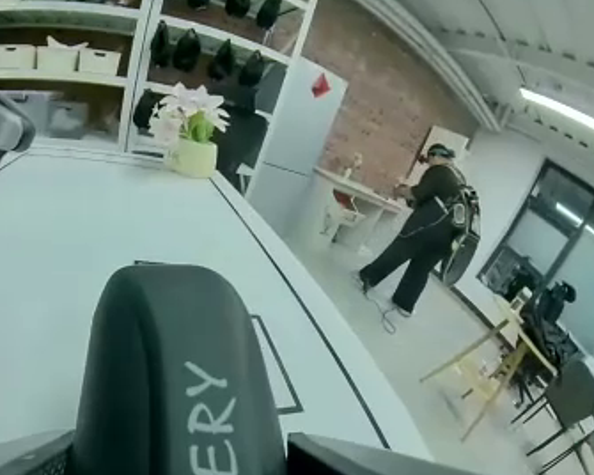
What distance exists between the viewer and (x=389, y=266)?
2574 millimetres

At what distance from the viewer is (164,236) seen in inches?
11.32

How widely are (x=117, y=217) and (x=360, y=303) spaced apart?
2289 millimetres

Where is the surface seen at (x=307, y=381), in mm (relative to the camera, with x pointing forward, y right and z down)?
(191, 14, 107)

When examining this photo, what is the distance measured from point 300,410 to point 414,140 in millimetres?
4269

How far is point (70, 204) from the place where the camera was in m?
0.26

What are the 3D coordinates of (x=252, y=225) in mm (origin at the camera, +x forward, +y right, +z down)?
(428, -68, -19)

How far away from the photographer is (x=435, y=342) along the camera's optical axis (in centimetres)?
243.0

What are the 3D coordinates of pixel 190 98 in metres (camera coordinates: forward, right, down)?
(0.481, -0.182, -0.276)

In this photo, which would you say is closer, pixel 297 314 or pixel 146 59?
pixel 297 314

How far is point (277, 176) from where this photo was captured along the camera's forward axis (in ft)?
7.49

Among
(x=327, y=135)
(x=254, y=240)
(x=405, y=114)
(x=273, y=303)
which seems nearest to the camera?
(x=273, y=303)

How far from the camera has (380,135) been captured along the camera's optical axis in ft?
11.44

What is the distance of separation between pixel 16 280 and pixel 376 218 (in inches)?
131.85

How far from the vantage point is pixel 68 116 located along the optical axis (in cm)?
126.0

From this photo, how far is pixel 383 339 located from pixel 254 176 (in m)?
1.56

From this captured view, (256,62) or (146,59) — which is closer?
(146,59)

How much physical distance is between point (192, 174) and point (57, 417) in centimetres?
56.4

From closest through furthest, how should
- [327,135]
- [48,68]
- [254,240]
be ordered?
[254,240] → [48,68] → [327,135]

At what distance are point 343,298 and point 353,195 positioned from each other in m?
1.17

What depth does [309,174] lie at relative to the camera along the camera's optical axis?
2.45 m

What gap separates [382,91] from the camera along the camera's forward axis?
10.555ft
